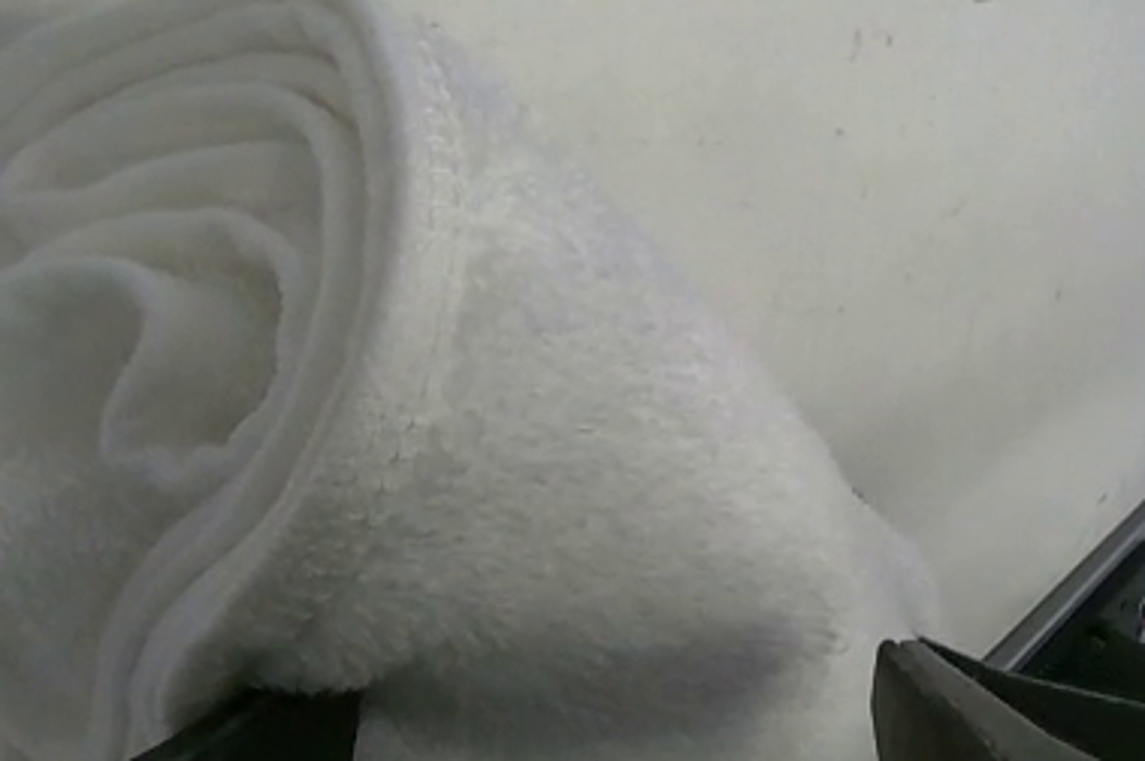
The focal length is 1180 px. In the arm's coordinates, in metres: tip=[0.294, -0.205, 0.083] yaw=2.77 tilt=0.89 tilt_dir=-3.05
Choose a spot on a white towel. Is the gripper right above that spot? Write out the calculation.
White towel: at (219, 360)
Spot straight below the gripper: (613, 654)
Error right in the picture ≈ -0.033 m
Error up in the picture ≈ 0.043 m
Picture right, in the arm's axes = (cos(yaw), sin(yaw)) = (cos(2.77), sin(2.77)) = (-0.932, 0.363)
Picture up, in the arm's axes = (-sin(yaw), cos(yaw)) = (-0.363, -0.932)
Move = error right × picture right + error up × picture up = -0.033 × (-0.932, 0.363) + 0.043 × (-0.363, -0.932) = (0.015, -0.052) m
Goal = tip + move = (0.294, -0.205) + (0.015, -0.052) = (0.309, -0.257) m
Distance to move = √(0.015² + (-0.052)²) = 0.054 m
Lined up (within 0.02 m)? 0.054 ≥ 0.02, so no
